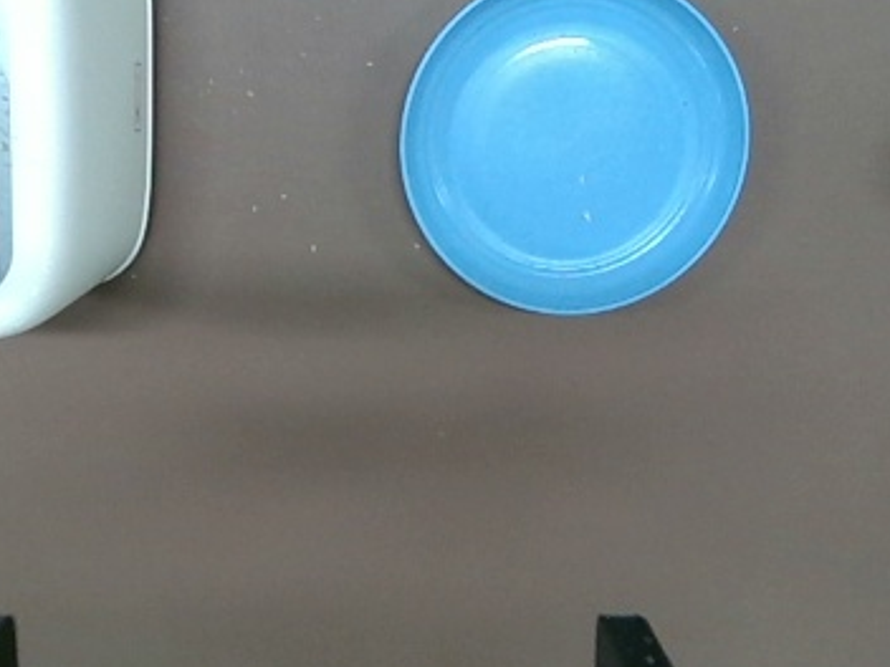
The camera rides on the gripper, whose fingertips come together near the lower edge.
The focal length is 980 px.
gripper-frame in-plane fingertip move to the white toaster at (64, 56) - 4.9 inches left, 5.1 inches up
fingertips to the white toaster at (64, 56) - 13.1 inches
